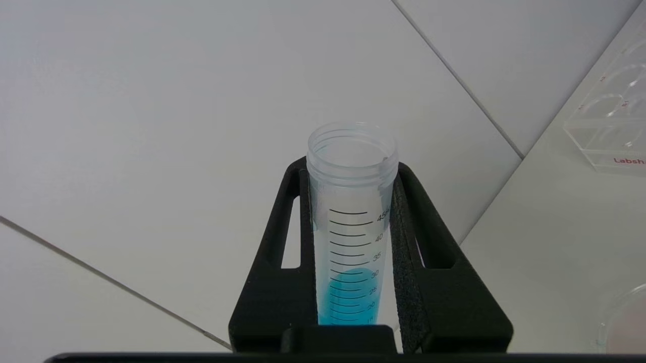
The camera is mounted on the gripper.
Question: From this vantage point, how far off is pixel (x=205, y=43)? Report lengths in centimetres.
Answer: 29.9

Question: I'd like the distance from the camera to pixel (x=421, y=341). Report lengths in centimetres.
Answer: 6.6

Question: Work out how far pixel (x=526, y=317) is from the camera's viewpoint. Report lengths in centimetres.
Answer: 31.0

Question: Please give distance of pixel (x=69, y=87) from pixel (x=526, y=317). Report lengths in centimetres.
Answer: 46.0

